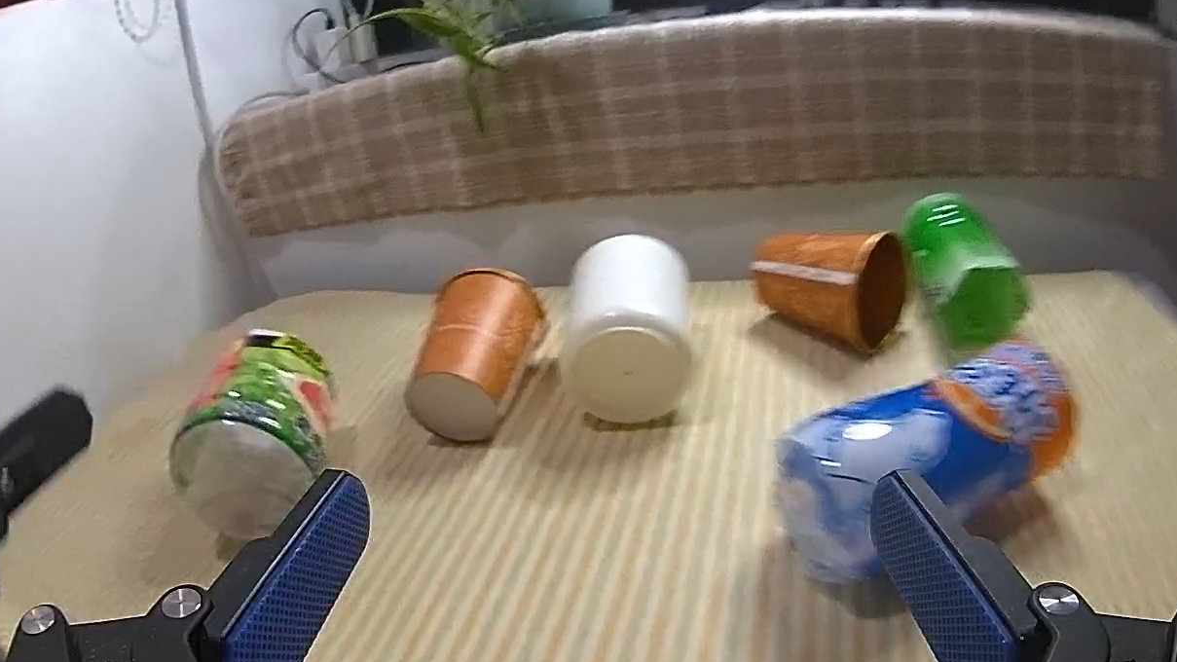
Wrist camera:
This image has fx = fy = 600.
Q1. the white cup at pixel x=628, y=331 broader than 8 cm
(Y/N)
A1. N

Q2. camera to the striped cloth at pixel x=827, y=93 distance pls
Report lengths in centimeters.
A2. 40.9 cm from the camera.

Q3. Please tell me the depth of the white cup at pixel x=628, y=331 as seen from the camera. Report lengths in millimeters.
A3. Around 286 mm.

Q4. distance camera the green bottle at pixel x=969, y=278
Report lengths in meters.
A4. It's 0.300 m away.

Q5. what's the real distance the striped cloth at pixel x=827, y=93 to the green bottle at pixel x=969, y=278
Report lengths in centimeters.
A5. Just about 18.4 cm.

